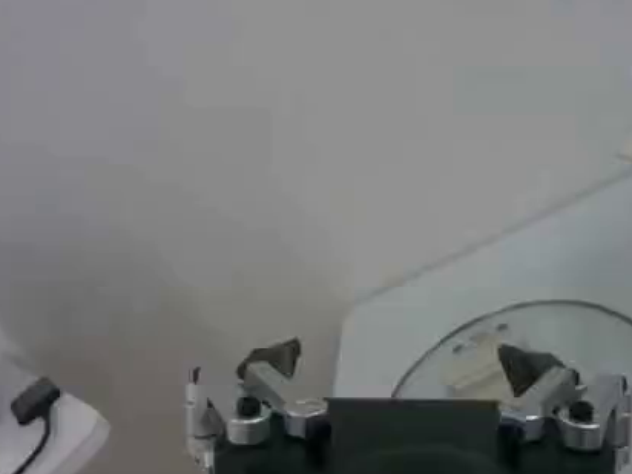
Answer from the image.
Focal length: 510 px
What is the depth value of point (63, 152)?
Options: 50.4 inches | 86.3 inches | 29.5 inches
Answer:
29.5 inches
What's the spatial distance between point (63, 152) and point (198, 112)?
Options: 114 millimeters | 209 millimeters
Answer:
209 millimeters
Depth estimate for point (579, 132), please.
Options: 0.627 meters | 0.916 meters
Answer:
0.627 meters
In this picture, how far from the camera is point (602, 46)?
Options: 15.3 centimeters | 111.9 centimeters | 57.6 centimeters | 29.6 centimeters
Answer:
57.6 centimeters
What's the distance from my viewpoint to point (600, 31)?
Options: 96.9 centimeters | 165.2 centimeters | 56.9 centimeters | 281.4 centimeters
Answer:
56.9 centimeters
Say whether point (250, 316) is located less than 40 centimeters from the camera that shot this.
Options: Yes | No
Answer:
No
